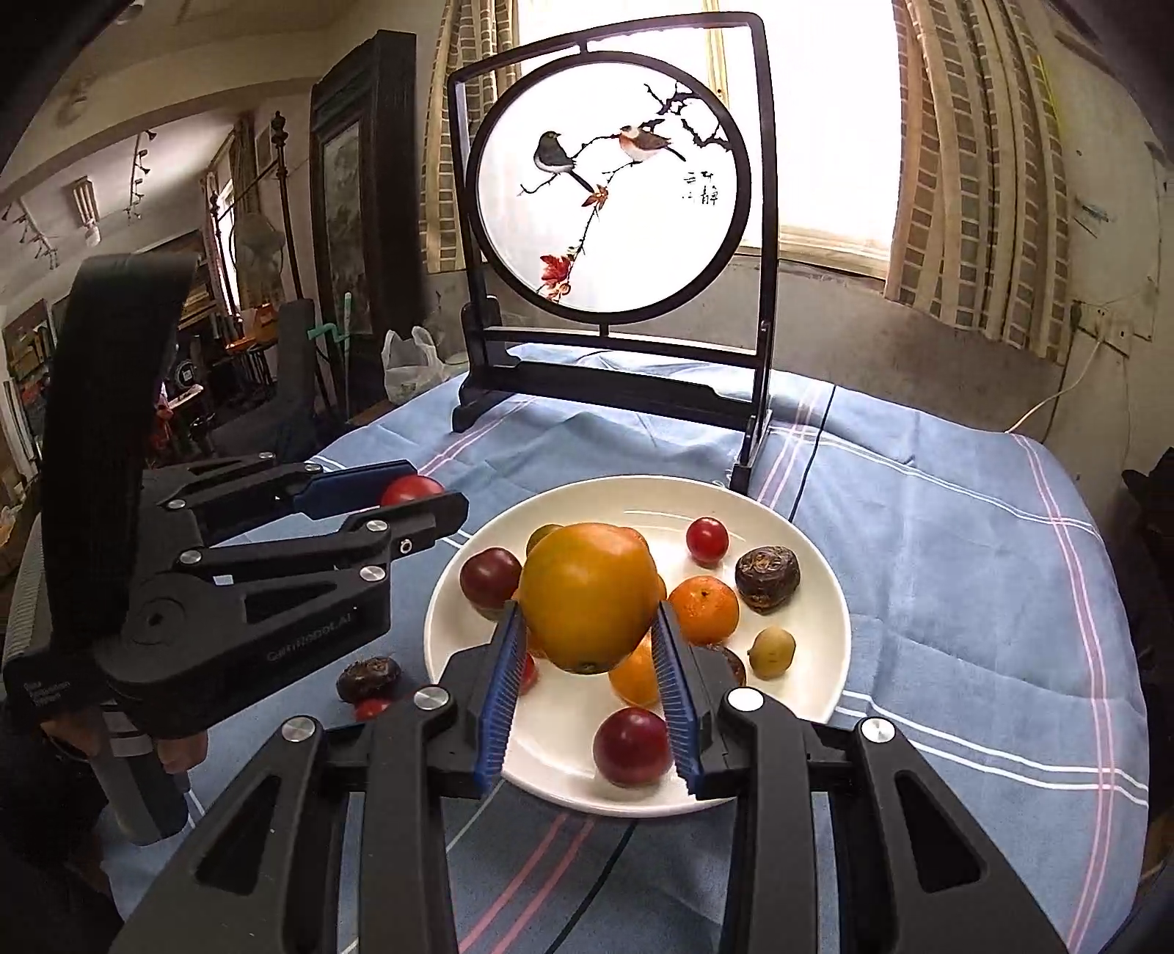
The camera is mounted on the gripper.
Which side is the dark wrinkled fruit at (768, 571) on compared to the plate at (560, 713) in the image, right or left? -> right
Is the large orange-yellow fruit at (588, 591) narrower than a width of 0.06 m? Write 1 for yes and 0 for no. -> 1
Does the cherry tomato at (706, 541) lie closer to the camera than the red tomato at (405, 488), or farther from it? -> farther
